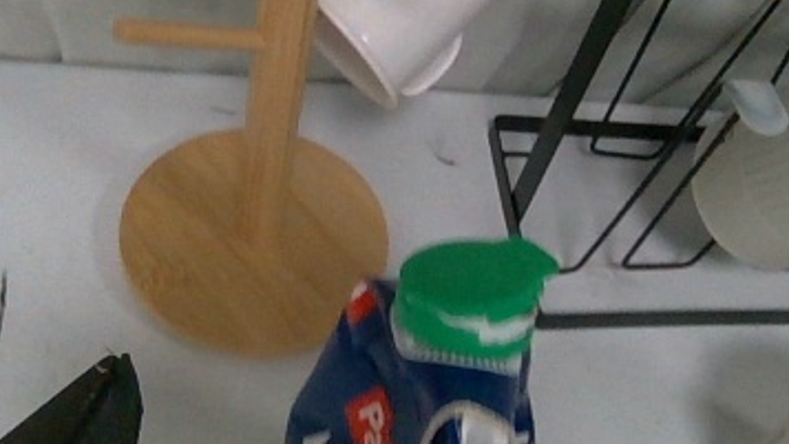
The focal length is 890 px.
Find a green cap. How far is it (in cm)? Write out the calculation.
Position in the image: (471, 292)
Edges: (396, 299), (538, 299)
Apparent size = 538 - 396 = 142 px
Physical size: about 2.9 cm
Depth = focal length * physical size / apparent size = 890 * 2.9 / 142 = 18.2 cm
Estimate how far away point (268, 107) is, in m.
0.339
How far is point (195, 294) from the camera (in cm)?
39.3
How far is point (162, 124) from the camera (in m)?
0.465
